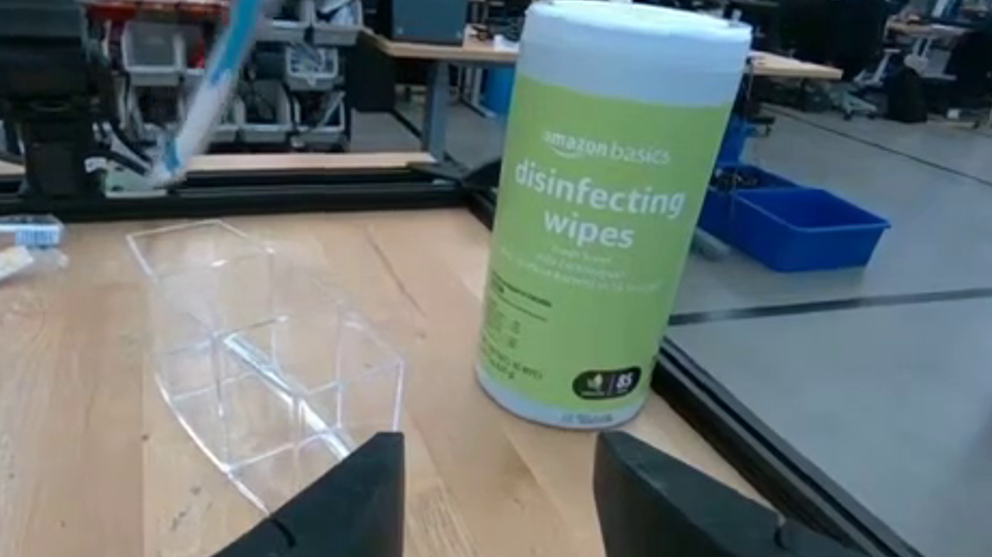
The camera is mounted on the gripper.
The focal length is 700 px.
Left or right of the gripper: the canister?
A: right
B: left
A
How much left-right adjustment before the fingers are lined up with the cup?
A: right 11.0 cm
B: left 11.0 cm
B
Camera distance of the canister?
A: 32.4 cm
B: 22.4 cm
A
How far ahead, along the approach direction, is the cup from the gripper fingers?
A: 28.9 cm
B: 62.1 cm
C: 19.7 cm
D: 42.3 cm
A
